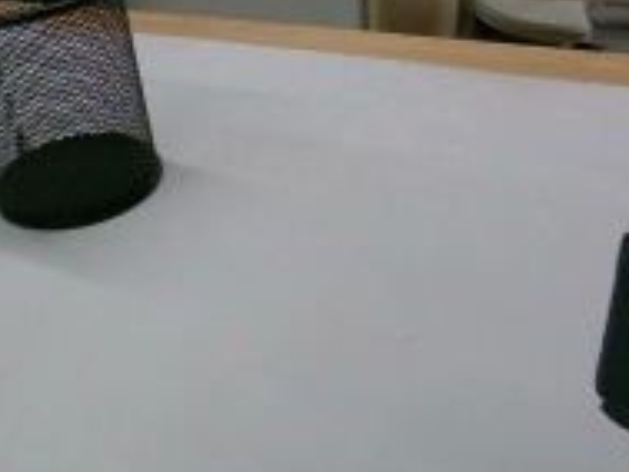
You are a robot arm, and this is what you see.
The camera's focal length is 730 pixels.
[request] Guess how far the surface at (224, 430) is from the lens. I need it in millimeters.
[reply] 216
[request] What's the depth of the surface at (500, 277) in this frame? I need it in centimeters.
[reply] 26.9
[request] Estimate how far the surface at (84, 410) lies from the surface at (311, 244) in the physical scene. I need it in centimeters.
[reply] 11.2
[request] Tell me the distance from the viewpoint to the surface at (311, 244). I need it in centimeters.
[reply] 29.2
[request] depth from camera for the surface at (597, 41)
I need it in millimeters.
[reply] 1937
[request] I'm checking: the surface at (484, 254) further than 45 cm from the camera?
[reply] No
